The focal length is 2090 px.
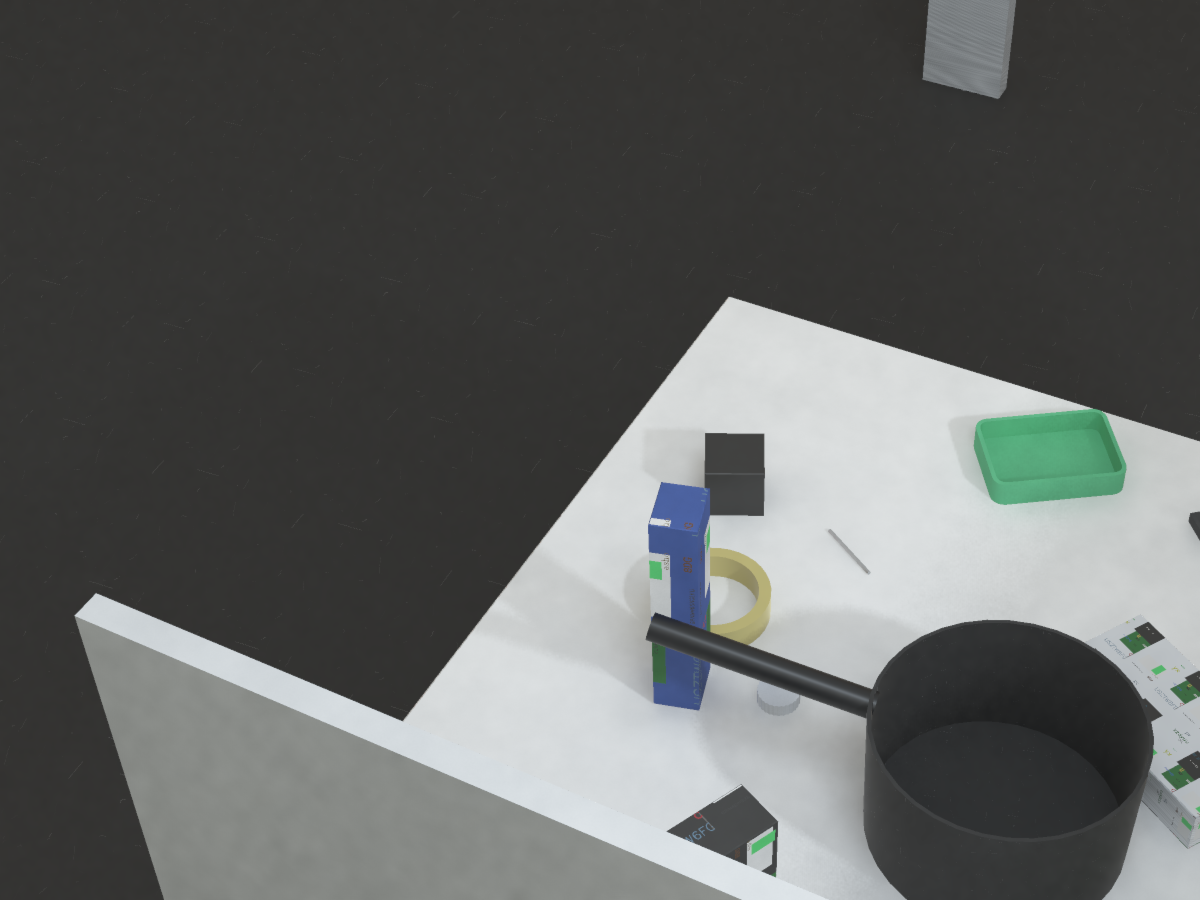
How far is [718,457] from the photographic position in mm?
1775

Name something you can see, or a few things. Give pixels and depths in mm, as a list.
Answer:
- box [680, 587]: 1546 mm
- pot [981, 756]: 1592 mm

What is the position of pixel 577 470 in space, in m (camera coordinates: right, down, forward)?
(-0.030, 0.027, 2.787)

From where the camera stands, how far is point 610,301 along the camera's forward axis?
9.979 feet

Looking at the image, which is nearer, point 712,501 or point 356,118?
point 712,501

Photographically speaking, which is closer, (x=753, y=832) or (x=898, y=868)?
(x=753, y=832)

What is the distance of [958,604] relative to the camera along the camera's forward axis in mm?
1711

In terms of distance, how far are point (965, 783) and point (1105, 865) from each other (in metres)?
0.14

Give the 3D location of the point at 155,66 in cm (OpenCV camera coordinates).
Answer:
(-75.5, -65.1, 354.4)

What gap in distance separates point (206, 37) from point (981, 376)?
2.08 m

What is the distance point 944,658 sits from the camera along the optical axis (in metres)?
1.56

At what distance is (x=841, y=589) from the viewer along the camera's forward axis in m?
1.73

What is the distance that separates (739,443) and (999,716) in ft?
1.09

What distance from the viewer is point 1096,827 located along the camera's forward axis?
55.46 inches

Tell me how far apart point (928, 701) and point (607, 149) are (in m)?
1.87

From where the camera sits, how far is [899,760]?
5.225ft

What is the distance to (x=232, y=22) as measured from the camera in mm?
3636

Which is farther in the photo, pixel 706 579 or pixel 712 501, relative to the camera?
pixel 712 501
